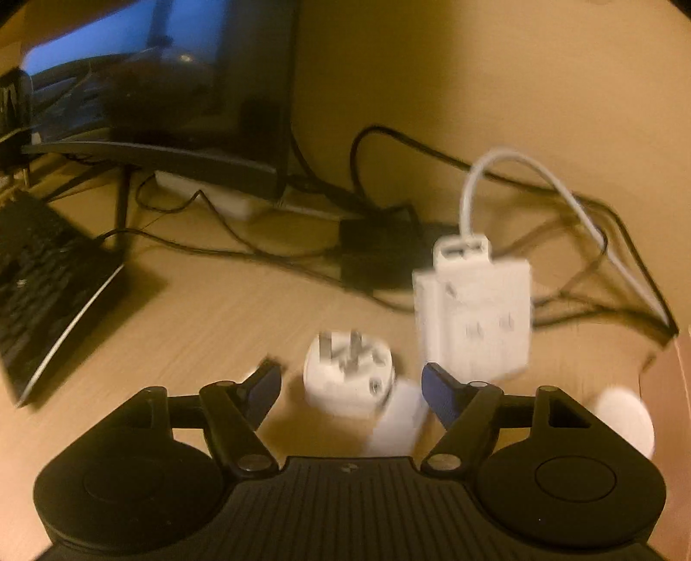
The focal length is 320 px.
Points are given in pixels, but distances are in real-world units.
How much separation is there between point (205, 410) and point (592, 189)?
0.272 m

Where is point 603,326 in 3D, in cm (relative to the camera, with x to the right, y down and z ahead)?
(22.8, 3.0, 22.3)

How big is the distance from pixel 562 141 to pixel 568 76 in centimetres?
5.3

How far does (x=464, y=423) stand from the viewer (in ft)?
0.231

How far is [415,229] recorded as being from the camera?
0.235 m

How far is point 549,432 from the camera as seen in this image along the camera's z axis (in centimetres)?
6.0

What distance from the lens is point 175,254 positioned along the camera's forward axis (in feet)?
0.838

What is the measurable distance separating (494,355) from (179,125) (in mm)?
220

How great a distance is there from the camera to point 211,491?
47mm

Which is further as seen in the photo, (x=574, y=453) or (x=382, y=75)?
(x=382, y=75)

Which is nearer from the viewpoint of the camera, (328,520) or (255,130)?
(328,520)

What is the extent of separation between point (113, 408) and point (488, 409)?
0.644 feet

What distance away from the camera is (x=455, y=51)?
0.589 feet

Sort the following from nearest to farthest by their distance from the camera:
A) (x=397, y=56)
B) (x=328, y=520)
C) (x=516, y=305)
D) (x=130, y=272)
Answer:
(x=328, y=520)
(x=516, y=305)
(x=397, y=56)
(x=130, y=272)

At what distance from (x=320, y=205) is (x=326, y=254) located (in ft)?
0.260

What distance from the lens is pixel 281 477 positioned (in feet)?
0.174

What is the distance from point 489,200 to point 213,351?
23.5cm

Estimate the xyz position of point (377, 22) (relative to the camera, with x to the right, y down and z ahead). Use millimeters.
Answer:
(22, -215, 189)

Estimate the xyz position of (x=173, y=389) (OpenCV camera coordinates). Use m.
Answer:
(-0.103, 0.057, 0.164)

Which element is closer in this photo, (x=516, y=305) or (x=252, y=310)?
(x=516, y=305)

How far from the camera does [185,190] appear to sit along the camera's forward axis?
0.305 meters

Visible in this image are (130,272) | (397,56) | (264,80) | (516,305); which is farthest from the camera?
(130,272)

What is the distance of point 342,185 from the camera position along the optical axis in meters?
0.299
